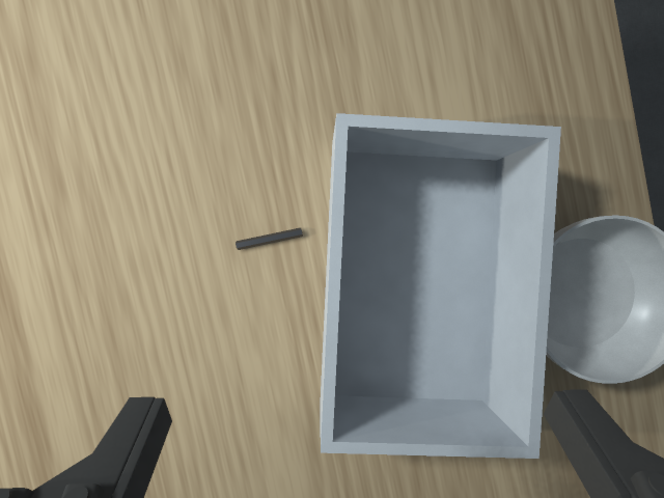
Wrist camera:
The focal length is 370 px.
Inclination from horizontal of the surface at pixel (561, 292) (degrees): 0°
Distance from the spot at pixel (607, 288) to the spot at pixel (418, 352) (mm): 164mm
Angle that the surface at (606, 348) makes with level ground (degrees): 44°
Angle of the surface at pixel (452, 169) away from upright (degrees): 90°
